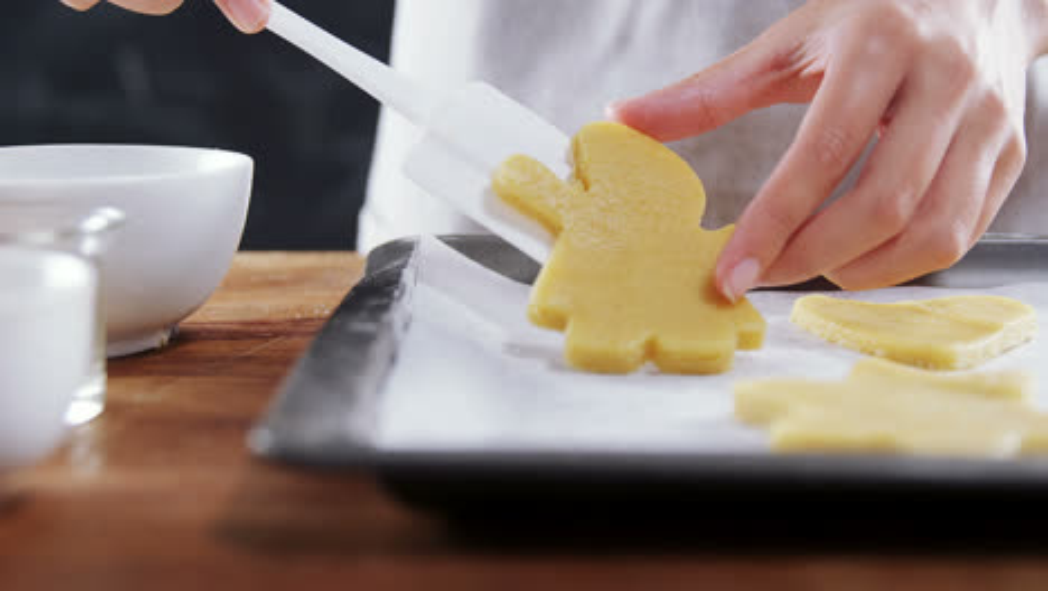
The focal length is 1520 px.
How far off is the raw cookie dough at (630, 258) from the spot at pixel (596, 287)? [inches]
0.6 inches
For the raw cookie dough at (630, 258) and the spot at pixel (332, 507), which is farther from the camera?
the raw cookie dough at (630, 258)
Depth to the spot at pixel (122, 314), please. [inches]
16.4 inches
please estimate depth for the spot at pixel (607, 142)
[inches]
17.5 inches
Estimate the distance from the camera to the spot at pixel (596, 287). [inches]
16.4 inches
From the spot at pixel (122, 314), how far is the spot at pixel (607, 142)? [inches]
5.8 inches
